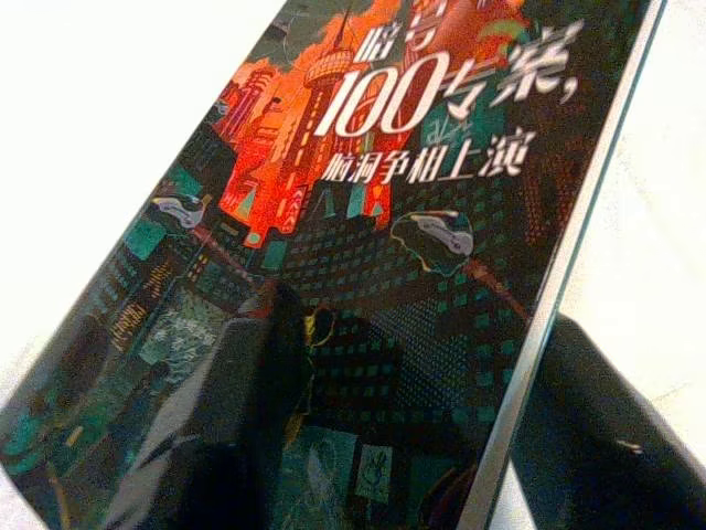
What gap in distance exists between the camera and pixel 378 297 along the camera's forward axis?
96 millimetres

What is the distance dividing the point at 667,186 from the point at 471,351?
185 millimetres

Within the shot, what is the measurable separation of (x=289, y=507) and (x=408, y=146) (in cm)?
8.3

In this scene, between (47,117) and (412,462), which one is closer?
(412,462)

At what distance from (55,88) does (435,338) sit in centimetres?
22.3

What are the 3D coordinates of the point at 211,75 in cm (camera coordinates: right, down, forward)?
(-7.0, -9.1, 21.8)

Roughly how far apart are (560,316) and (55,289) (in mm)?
176

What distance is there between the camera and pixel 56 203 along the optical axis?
0.186 metres

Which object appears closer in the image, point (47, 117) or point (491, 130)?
point (491, 130)

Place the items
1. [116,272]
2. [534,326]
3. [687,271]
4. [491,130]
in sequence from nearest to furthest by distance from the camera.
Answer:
1. [534,326]
2. [491,130]
3. [116,272]
4. [687,271]

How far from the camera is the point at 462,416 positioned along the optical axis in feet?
0.238

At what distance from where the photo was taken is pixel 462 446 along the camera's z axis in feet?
0.234

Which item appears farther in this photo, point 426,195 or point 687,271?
point 687,271

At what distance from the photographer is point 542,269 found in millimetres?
74

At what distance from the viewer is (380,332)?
93mm

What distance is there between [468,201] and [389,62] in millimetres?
58

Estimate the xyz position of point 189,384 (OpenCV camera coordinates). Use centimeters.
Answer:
(-2.5, 1.9, 6.8)

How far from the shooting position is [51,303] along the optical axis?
166mm

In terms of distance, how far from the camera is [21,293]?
168mm

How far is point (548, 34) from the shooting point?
0.310 ft

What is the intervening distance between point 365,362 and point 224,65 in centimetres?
18.6

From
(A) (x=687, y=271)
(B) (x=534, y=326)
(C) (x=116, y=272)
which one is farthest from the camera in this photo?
(A) (x=687, y=271)

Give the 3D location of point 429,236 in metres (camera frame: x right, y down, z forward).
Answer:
(0.017, -0.005, 0.095)
